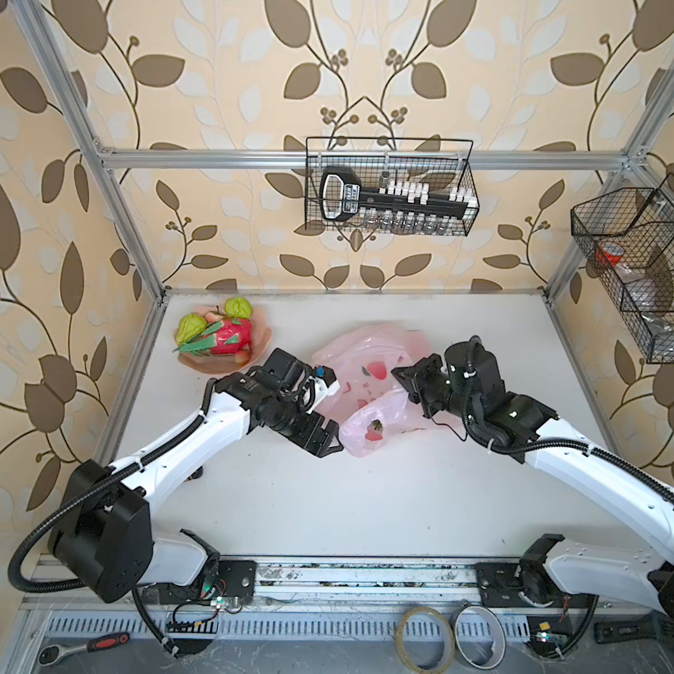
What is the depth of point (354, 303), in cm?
123.9
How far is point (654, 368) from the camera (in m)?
0.886
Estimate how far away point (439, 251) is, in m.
1.156
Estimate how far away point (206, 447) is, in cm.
51.5
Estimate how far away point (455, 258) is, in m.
1.172
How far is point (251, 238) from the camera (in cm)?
111.7
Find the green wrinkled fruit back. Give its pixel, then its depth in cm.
(238, 307), 106.8 cm
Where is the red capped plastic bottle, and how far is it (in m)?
(611, 250), 0.893 m
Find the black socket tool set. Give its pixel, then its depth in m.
(435, 209), 0.860 m
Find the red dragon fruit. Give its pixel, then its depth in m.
(231, 335), 1.013 m
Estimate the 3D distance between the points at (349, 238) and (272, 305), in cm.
29.9
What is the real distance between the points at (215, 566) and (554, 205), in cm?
108.5
